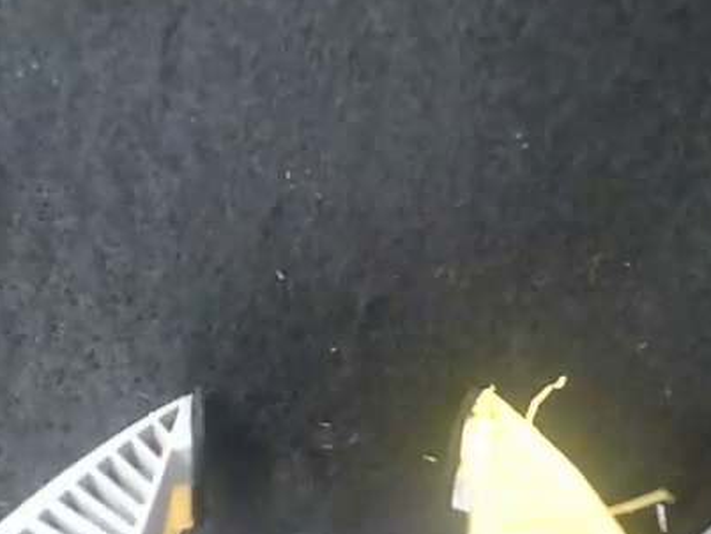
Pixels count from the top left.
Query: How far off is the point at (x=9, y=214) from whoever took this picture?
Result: Looks like 115 mm.
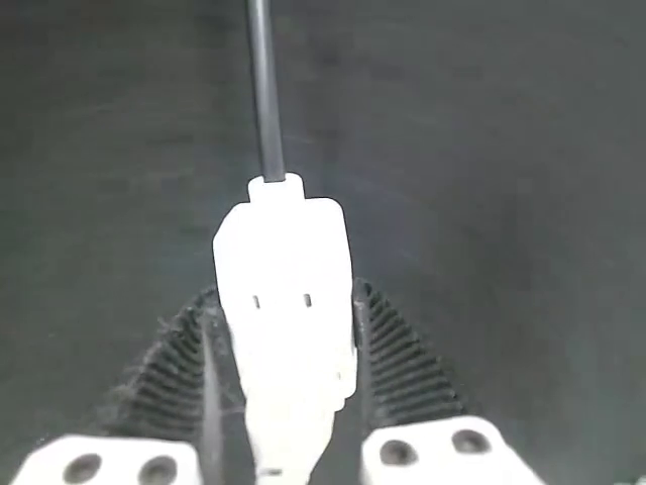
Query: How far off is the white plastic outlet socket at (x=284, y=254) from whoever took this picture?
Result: Looks like 106 mm.
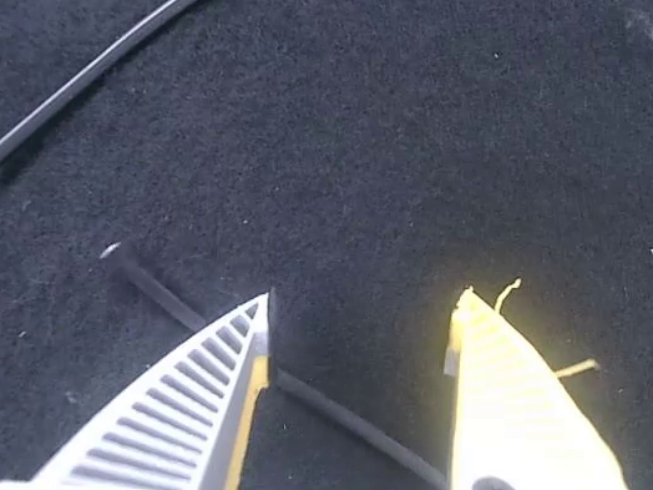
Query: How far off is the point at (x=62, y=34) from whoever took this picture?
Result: Looks like 161 mm.
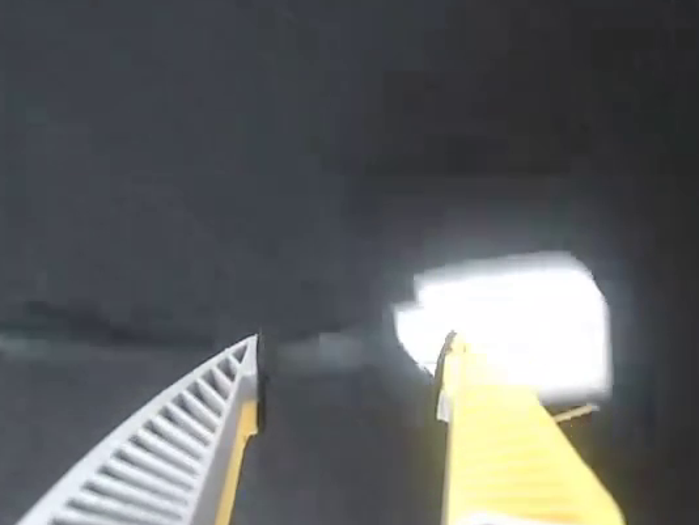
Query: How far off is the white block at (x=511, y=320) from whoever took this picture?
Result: Looks like 189 mm.
